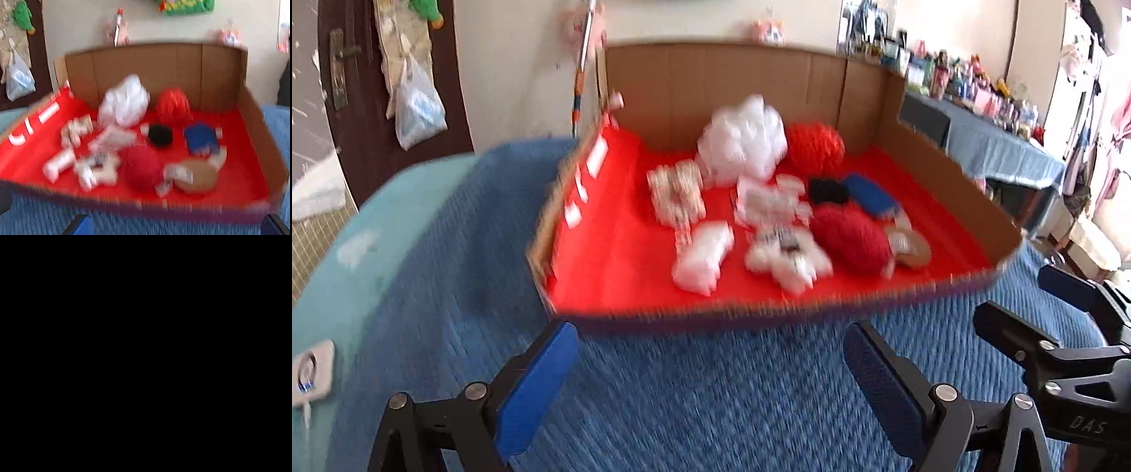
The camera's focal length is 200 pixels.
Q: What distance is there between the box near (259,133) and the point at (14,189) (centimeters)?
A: 30.9 centimeters
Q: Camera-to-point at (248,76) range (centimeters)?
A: 125.3 centimeters
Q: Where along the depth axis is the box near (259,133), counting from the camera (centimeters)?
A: 20.7 centimeters
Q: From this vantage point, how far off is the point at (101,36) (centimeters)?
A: 138.6 centimeters
